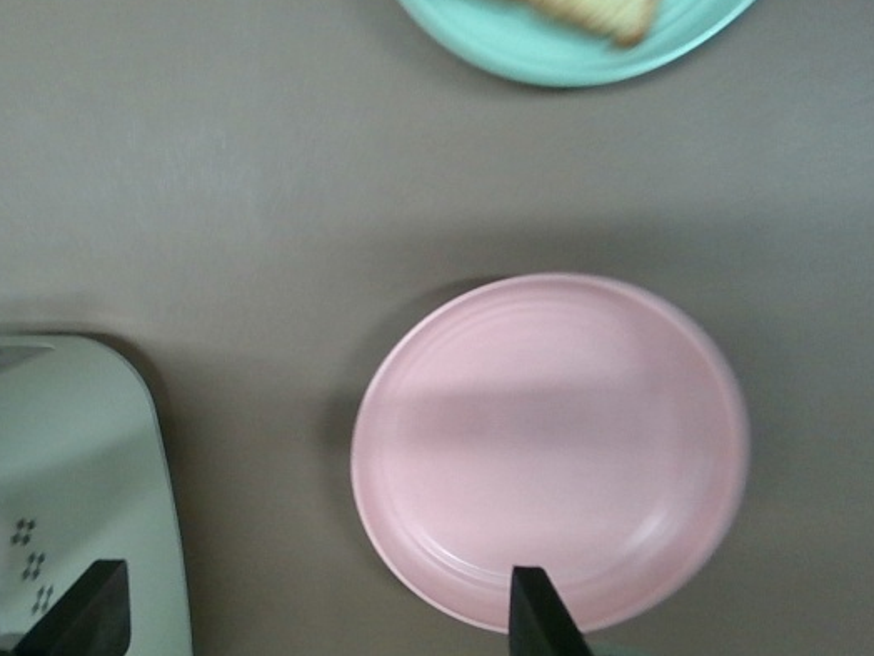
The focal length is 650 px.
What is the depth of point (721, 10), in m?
0.286
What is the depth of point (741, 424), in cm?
34.4
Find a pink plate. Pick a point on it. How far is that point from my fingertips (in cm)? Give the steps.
Where the fingertips would meet: pixel (321, 600), depth ~ 16.4 cm
Pink plate: pixel (551, 424), depth ~ 34.8 cm
Forward = object depth - fingertip depth = 34.8 - 16.4 = 18.4 cm
Right of the fingertips ~ 11.2 cm
Down from the fingertips ~ -2.5 cm
Straight-line distance = sqrt(forward**2 + right**2 + down**2) = sqrt(18.4**2 + 11.2**2 + (-2.5)**2) = 21.7 cm
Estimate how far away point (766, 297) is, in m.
0.329
